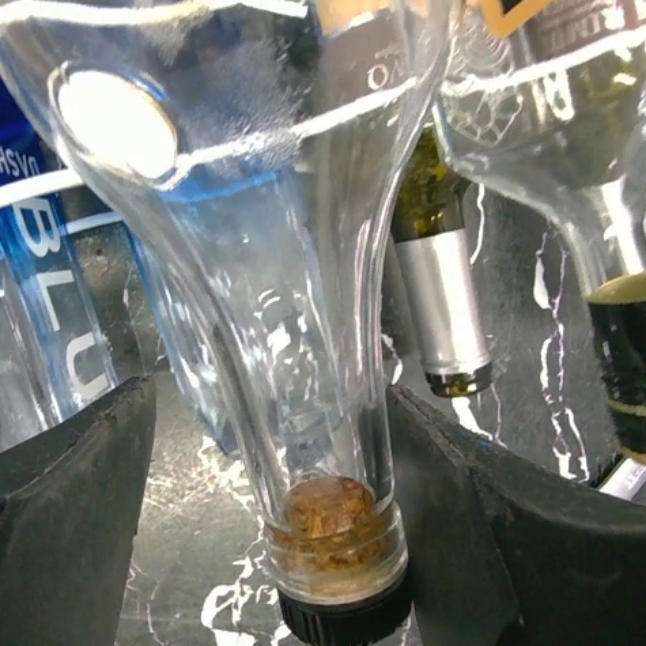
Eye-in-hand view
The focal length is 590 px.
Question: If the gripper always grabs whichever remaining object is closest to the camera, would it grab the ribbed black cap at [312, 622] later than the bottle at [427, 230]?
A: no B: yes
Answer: A

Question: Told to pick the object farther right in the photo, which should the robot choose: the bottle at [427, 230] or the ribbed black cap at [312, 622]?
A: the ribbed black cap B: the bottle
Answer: B

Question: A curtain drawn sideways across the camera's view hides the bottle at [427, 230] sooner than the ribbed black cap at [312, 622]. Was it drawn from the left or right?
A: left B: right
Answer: B

